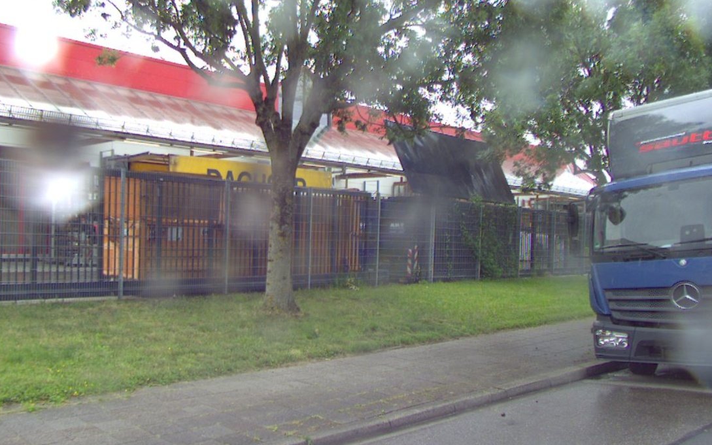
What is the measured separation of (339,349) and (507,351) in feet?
8.11

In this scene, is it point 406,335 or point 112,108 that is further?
point 112,108

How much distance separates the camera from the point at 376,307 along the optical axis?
518 inches

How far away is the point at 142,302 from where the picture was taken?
11531mm

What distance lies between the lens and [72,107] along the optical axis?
25.1m

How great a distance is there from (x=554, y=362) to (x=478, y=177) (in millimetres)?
14963

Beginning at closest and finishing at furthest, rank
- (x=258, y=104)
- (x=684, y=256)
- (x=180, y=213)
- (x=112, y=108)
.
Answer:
(x=684, y=256) → (x=258, y=104) → (x=180, y=213) → (x=112, y=108)

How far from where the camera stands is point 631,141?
908cm

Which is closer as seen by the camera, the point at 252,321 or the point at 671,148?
the point at 671,148

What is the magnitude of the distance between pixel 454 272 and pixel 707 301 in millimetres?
12453

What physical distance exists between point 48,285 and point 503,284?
1281 cm

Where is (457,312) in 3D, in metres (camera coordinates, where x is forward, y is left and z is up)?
(13.16, -1.94, -1.70)

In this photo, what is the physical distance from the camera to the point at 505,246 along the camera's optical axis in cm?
2244

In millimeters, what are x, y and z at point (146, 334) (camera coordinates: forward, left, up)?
(8567, 2870, -1490)

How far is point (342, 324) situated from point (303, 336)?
1.34m

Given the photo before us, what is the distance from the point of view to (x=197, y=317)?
33.2 ft

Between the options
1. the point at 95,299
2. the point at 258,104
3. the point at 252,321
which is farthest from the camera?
the point at 95,299

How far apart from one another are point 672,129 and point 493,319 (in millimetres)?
4843

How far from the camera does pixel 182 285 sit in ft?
42.6

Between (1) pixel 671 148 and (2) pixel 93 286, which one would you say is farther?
(2) pixel 93 286

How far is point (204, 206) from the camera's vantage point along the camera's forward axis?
13.7m

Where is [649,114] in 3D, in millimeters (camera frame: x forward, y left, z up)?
(9432, -3815, 1369)

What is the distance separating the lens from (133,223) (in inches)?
525
